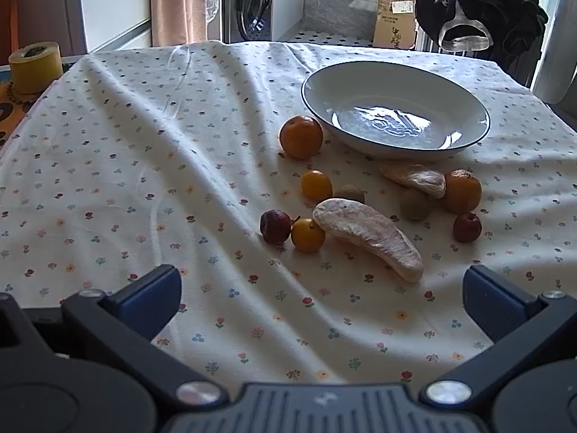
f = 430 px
Q1. Between the large orange at (301, 134) and the yellow tape roll at (34, 64), which would max() with key set to pixel x return, the large orange at (301, 134) or the yellow tape roll at (34, 64)?
A1. The large orange.

Q2. To drag a selection box from the center of the yellow tape roll at (34, 64) to the center of the large orange at (301, 134) in top-origin pixel coordinates, would the y displacement be negative or positive?
A2. Positive.

Q3. If you walked around to the far side and faced the camera, would the yellow tape roll at (34, 64) be on your left or right relative to the large orange at (301, 134)?
A3. Right.

